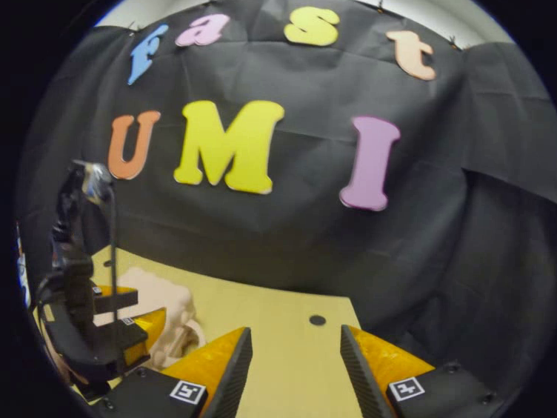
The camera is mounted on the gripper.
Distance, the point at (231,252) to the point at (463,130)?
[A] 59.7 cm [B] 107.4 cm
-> [B]
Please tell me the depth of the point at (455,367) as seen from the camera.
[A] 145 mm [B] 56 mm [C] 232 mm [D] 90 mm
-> [B]
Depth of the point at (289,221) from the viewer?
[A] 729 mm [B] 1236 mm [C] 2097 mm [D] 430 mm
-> [A]
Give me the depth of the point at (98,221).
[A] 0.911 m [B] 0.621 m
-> [A]
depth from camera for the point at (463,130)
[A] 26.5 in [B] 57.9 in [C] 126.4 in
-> [A]
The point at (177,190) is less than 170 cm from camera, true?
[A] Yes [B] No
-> [A]
